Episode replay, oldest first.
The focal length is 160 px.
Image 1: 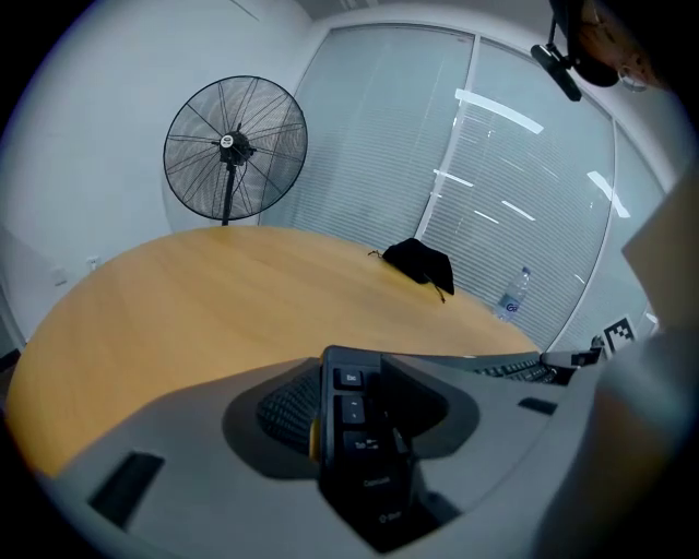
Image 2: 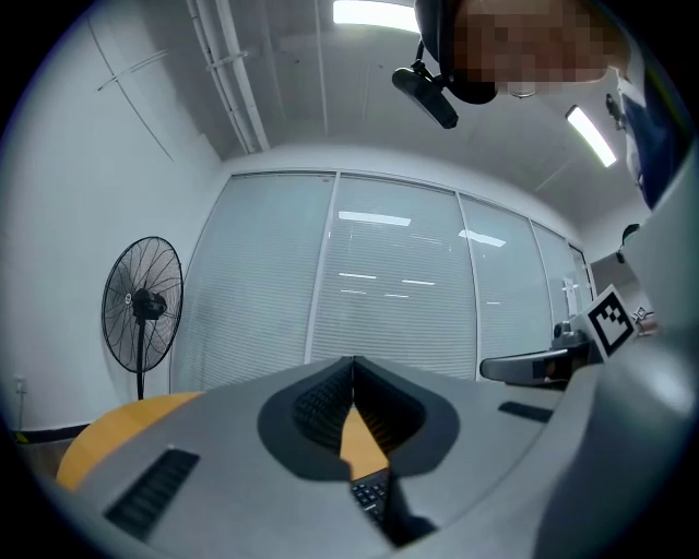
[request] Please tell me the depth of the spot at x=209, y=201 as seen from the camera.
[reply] Around 108.7 centimeters
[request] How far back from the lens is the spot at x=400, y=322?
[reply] Around 91.4 centimeters
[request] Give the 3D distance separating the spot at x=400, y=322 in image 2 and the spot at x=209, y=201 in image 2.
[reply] Around 177.8 centimeters
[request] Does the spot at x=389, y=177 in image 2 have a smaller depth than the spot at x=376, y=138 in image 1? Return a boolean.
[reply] False
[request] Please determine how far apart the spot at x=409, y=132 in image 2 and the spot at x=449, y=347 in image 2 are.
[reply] Around 196.6 centimeters
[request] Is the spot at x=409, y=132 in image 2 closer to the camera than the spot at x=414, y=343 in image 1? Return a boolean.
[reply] False
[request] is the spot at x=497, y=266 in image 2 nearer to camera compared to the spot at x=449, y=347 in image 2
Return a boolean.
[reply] False
